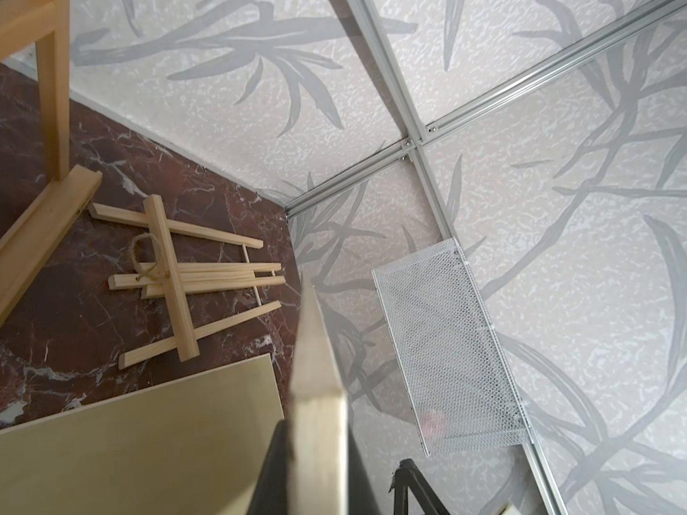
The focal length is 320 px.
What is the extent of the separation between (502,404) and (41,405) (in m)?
0.703

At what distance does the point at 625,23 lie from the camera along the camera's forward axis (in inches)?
26.17

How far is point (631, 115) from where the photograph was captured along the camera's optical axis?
0.665m

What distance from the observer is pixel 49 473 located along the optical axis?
0.274 m

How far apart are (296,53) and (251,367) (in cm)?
49.3

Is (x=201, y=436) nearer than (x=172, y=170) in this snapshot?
Yes

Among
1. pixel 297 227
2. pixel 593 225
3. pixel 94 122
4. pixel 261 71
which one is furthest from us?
pixel 297 227

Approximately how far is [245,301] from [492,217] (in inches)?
21.66

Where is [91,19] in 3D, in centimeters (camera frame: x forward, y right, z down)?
(37.4, -31.5, -27.9)

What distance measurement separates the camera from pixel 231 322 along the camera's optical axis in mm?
532

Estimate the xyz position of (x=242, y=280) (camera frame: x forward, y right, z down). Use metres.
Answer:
(0.594, -0.190, 0.041)

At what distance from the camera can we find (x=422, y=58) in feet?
1.984

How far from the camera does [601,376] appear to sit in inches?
24.69

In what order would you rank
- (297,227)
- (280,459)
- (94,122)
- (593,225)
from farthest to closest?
(297,227) > (593,225) > (94,122) > (280,459)

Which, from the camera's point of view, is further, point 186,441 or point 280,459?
point 186,441

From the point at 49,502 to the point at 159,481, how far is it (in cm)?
10.8

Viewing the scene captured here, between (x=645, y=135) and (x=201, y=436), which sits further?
(x=645, y=135)

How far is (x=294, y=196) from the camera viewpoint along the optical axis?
0.904 m

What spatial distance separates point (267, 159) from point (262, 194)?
101mm

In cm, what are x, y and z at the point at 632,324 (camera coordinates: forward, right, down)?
(62.1, 50.6, 11.0)

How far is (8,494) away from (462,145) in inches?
34.75

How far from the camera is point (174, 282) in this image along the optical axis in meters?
0.426

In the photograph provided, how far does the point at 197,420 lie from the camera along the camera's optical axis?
1.390ft
